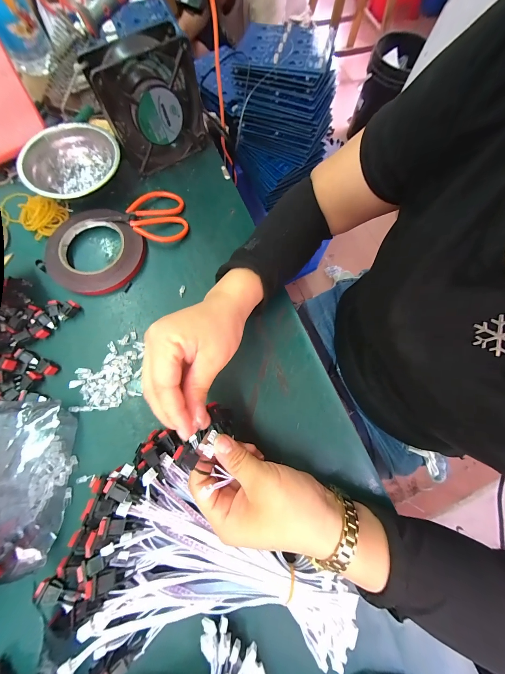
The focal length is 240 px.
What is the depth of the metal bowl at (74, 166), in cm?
33.6
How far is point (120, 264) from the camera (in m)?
0.31
